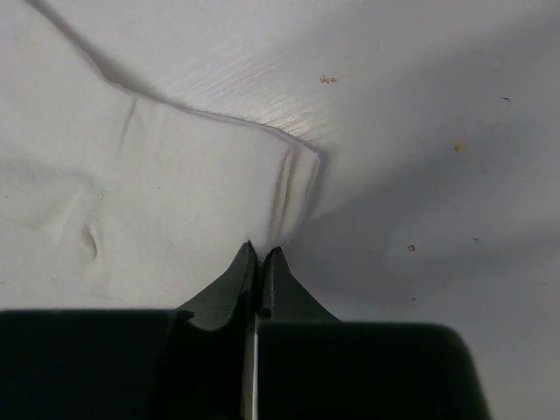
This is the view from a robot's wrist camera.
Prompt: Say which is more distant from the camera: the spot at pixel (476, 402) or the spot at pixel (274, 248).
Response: the spot at pixel (274, 248)

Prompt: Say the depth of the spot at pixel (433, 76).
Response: 12.6 cm

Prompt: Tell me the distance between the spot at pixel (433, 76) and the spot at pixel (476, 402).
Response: 12.4 cm

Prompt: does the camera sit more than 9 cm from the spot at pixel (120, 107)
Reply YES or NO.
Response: YES

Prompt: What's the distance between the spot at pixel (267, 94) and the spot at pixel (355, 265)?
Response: 8.1 cm

